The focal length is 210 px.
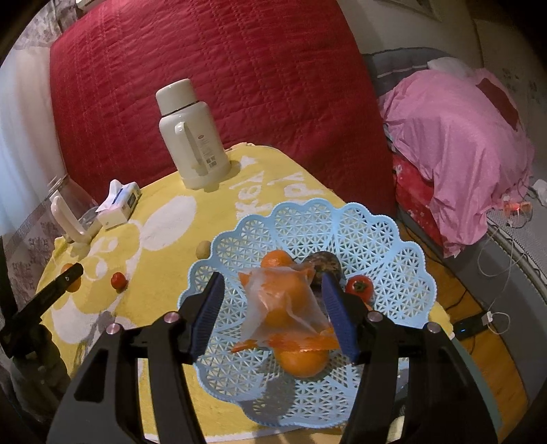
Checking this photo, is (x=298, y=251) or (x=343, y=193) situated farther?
(x=343, y=193)

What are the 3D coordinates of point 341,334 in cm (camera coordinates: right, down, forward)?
(3.0, 4.8, 7.8)

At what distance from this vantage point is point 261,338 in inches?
5.12

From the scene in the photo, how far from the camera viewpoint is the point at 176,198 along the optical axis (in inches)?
17.27

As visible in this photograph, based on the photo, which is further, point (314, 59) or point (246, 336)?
point (314, 59)

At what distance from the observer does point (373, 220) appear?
19.5 centimetres

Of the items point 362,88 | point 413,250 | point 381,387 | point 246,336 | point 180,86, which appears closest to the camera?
point 381,387

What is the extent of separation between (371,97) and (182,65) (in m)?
0.97

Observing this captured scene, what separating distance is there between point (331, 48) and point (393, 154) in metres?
0.70

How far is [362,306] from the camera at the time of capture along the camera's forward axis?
0.275 ft

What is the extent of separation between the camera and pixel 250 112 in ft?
2.79

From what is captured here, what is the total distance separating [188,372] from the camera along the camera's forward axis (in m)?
0.16

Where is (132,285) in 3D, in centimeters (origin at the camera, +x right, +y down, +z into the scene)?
(-22.1, 9.7, 27.0)

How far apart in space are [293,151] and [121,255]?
32.71 inches

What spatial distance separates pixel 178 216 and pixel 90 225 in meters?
0.31

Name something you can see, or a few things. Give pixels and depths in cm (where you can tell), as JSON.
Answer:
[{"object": "small red tomato-like fruit", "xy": [357, 285], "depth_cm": 16.9}, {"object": "pale blue lattice plastic basket", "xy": [382, 239], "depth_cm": 18.8}, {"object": "clear plastic bag", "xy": [287, 303]}, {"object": "dark round fruit", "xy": [323, 263], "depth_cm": 19.8}]

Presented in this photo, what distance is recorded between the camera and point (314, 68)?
2.633 ft

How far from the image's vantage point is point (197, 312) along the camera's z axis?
0.08m
